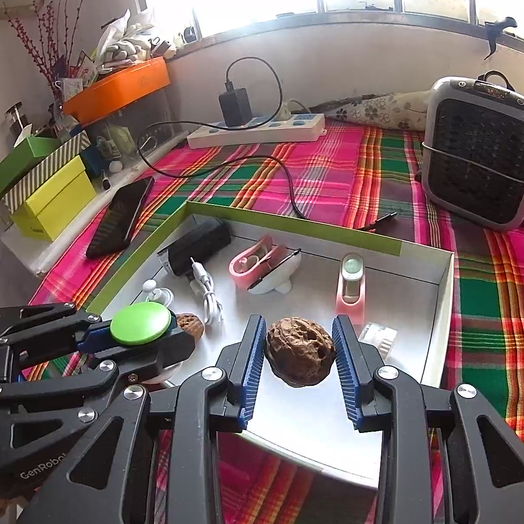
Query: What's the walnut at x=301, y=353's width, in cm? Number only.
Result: 2.8
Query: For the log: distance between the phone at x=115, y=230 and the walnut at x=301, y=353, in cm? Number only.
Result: 31.0
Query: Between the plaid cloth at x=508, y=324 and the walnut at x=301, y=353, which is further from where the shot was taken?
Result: plaid cloth
